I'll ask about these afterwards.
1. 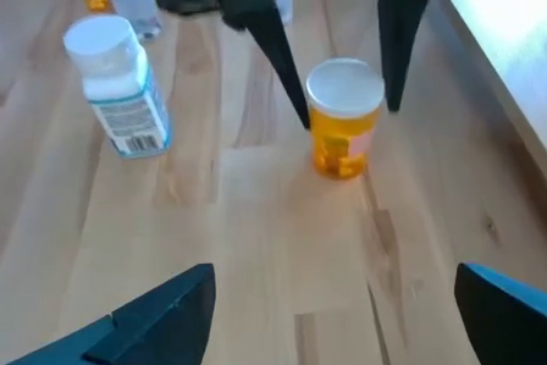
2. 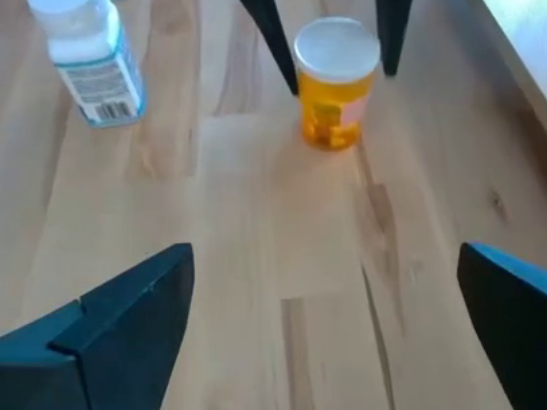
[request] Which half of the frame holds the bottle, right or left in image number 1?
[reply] left
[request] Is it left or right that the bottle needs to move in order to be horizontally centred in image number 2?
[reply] right
